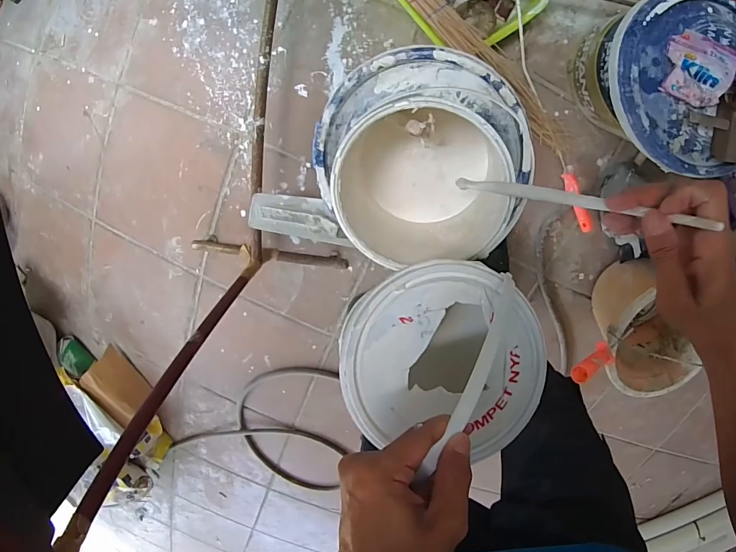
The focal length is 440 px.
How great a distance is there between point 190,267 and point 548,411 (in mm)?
944

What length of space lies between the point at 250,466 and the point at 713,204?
161.4cm

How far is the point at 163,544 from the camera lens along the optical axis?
205.6 centimetres

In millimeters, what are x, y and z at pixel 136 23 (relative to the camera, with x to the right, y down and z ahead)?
(-613, -616, 873)

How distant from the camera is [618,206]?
0.259 meters

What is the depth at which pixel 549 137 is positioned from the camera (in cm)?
82.7

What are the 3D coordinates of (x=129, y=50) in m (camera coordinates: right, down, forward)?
(-0.633, -0.555, 0.906)

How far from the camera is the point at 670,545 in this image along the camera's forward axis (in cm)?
144.5

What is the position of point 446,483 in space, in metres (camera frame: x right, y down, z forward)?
(0.041, 0.118, 0.229)

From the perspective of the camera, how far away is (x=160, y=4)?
33.48 inches

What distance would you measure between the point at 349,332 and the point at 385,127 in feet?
0.993

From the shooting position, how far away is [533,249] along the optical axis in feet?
3.225

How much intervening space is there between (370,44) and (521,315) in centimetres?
73.0

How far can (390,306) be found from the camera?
14.16 inches

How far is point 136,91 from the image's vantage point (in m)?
0.949

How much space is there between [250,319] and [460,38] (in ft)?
2.867

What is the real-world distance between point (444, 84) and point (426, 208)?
0.170 metres

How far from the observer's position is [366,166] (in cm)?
56.9
